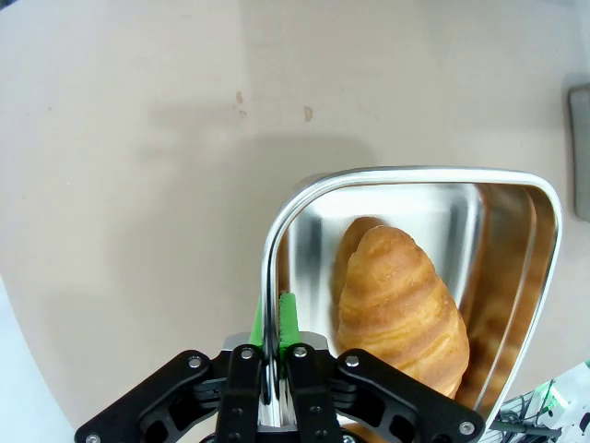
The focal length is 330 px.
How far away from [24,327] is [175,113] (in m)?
0.32

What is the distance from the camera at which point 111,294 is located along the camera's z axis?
0.993ft

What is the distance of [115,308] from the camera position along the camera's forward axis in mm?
307

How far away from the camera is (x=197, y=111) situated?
0.26 m

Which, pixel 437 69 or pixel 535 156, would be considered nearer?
pixel 437 69

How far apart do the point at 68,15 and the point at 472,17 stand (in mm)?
395

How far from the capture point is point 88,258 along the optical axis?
0.958ft

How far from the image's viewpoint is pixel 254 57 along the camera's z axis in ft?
0.83

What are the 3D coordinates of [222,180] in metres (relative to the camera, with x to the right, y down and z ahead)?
(-0.055, -0.041, 0.278)

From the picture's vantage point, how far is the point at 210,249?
0.29 meters

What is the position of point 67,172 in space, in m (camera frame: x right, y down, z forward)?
(-0.210, -0.054, 0.269)

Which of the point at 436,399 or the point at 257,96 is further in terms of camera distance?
the point at 257,96

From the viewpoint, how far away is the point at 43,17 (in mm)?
225

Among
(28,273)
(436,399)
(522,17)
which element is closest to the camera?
(436,399)

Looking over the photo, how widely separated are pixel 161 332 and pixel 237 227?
0.458 ft

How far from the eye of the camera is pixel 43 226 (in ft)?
0.92

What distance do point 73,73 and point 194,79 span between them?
125 millimetres

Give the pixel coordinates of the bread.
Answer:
(401, 309)
